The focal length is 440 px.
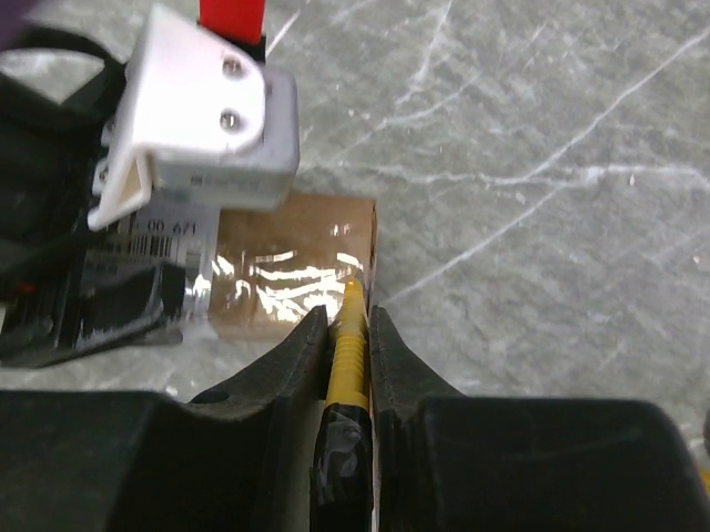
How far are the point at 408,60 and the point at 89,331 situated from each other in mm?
253

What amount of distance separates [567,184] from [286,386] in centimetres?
28.9

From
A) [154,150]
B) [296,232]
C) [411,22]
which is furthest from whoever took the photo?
[411,22]

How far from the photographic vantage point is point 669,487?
0.03 m

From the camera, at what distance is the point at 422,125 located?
0.30m

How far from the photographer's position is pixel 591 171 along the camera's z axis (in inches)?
12.21

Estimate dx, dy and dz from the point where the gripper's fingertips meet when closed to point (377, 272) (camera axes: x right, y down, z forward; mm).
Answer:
(15, -12, 154)

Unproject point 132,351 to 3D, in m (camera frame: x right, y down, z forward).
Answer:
(-0.157, 0.060, 0.295)

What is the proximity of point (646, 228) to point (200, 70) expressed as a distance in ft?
1.04

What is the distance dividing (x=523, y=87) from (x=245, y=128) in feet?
0.82

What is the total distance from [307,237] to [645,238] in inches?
9.82

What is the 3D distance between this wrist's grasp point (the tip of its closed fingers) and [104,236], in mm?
88

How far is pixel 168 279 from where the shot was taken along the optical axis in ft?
0.50

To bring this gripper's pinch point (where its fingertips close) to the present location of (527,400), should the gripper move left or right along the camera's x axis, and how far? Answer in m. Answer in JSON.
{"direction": "right", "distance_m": 0.018}

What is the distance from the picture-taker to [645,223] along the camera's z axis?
31.4 cm

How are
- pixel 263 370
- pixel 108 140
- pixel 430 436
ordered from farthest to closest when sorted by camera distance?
pixel 108 140 > pixel 263 370 > pixel 430 436

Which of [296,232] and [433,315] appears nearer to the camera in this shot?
[296,232]

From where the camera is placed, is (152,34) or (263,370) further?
(152,34)

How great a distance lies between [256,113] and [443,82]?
0.700 feet

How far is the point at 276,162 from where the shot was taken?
0.12 m

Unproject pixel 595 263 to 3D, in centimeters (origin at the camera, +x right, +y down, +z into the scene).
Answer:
(16.7, 0.0, 31.3)

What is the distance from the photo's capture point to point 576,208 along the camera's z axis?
1.019ft

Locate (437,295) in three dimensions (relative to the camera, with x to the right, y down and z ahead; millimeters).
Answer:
(52, 23, 307)

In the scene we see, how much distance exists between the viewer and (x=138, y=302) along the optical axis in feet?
0.50

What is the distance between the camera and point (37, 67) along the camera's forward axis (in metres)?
0.28

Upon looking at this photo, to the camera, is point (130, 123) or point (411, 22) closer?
point (130, 123)

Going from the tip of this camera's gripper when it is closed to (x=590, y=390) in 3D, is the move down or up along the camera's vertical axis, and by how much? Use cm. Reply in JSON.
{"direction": "down", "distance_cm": 7.5}
